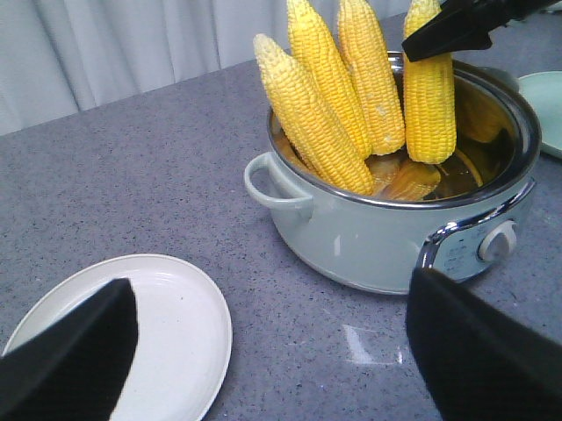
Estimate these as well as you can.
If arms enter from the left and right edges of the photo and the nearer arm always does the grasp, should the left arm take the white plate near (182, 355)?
yes
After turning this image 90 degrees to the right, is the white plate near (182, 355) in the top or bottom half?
top
